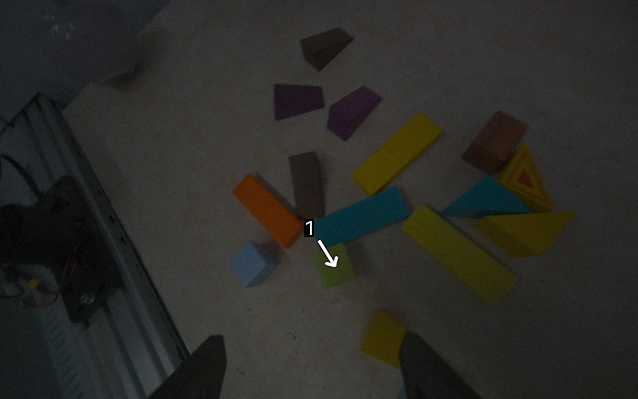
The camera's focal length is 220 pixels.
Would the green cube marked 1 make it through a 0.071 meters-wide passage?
yes
